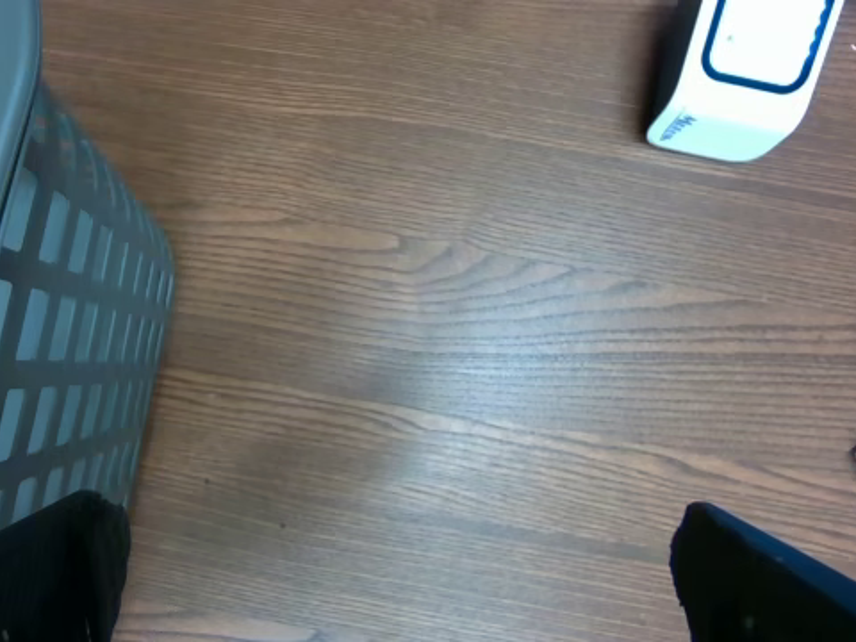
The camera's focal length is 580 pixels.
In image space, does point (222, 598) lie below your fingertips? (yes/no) Yes.
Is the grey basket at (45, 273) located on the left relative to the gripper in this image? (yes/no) Yes.
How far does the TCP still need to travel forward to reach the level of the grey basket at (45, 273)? 4.8 inches.
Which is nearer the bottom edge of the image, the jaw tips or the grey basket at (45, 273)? The jaw tips.
